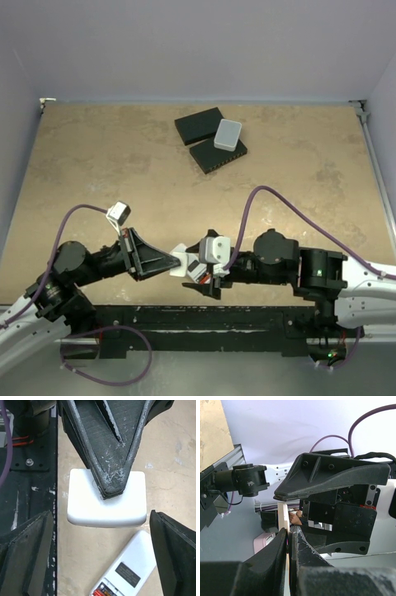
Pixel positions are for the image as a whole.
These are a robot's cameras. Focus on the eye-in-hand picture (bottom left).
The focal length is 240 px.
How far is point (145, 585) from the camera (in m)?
0.364
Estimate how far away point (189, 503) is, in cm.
45.3
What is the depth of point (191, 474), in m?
0.489
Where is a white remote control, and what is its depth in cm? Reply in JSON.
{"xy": [136, 554], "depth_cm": 36.8}
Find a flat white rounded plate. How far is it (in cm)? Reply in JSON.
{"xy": [106, 507], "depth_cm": 14.4}
